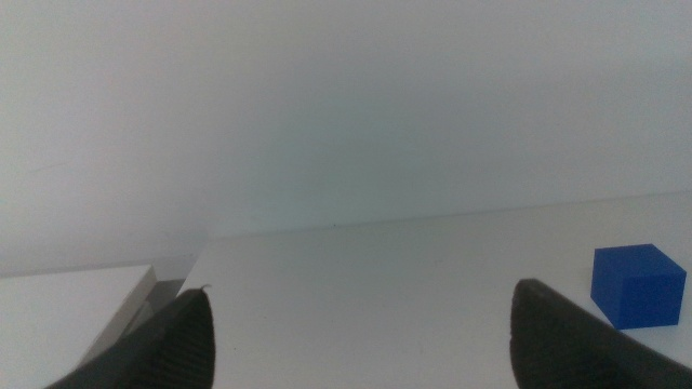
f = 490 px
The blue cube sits 14 in from the gripper's fingertips.
